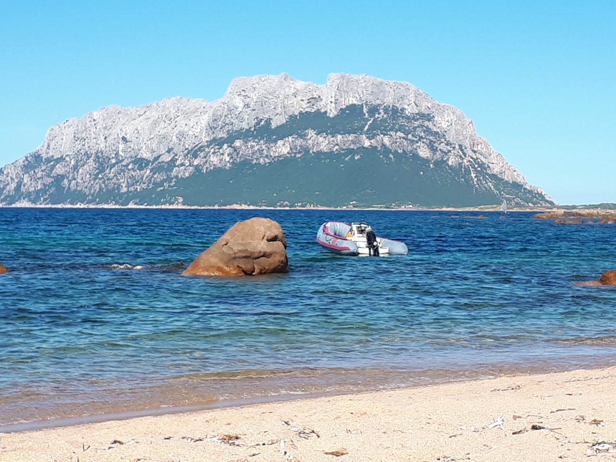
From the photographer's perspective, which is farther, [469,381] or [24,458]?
[469,381]

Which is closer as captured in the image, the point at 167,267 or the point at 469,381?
the point at 469,381

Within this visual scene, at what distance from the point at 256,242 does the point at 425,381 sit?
70.7 feet

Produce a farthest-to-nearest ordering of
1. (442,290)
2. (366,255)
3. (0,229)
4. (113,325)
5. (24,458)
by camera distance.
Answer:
1. (0,229)
2. (366,255)
3. (442,290)
4. (113,325)
5. (24,458)

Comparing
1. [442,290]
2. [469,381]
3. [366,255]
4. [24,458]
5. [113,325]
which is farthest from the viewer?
[366,255]

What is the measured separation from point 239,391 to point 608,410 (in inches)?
218

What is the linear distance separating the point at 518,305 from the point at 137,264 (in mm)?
21126

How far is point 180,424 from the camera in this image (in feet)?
29.0

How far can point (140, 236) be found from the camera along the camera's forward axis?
212 ft

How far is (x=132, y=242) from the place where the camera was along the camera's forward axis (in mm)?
54931

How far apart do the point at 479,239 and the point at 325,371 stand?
2316 inches

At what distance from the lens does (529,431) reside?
26.9 ft

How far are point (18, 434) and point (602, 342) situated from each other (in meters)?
13.3

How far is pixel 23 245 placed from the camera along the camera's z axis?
49258 mm

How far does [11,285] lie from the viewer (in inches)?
1003

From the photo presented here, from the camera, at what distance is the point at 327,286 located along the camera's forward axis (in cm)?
2814

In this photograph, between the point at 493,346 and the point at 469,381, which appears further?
the point at 493,346

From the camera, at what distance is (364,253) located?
152ft

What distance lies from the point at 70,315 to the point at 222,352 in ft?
21.9

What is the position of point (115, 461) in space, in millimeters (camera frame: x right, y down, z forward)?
(-2038, 2438, 7130)

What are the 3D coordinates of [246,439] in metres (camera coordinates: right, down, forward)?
(-0.73, 2.48, 8.03)

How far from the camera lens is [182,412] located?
9788 mm

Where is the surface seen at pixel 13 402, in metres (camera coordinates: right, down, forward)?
(-4.46, 2.60, 10.19)
